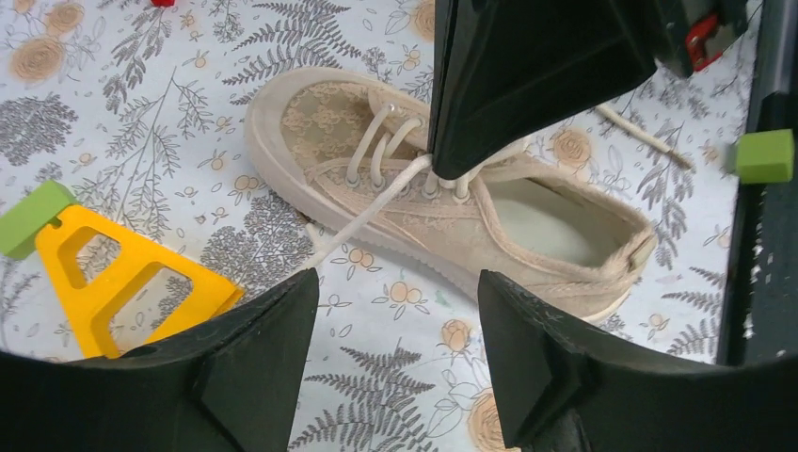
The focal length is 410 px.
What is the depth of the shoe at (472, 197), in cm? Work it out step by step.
Real size ~ 22.0 cm
Edge pixels: (250, 154), (653, 232)
Apparent size = sqrt((653 - 250)**2 + (232 - 154)**2) = 410 px
Distance = focal length * real size / apparent size = 410 * 22.0 / 410 = 22.0 cm
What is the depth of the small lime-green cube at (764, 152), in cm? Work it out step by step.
Real size ~ 3.4 cm
Edge pixels: (764, 132), (766, 182)
Apparent size = sqrt((766 - 764)**2 + (182 - 132)**2) = 50 px
Distance = focal length * real size / apparent size = 410 * 3.4 / 50 = 27.9 cm
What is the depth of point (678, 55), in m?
0.11
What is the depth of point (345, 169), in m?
0.22
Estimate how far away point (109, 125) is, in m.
0.29
